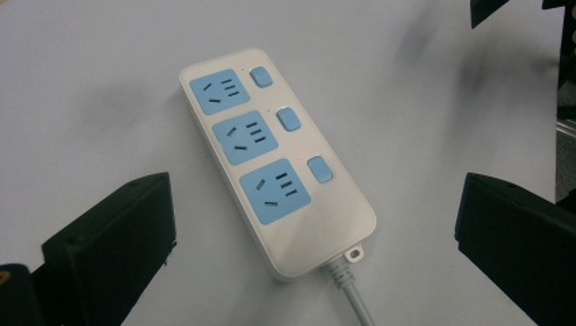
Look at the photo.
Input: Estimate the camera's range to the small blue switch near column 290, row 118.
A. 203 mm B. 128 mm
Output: A.
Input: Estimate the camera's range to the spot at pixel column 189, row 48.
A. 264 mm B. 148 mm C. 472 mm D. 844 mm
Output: A.
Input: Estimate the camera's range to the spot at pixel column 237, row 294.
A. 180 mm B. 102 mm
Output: A.
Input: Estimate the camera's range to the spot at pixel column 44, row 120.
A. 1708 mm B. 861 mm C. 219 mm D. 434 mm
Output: C.
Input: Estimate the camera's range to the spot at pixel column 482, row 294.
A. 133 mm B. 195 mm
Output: B.
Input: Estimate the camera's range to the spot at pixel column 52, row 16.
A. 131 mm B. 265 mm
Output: B.
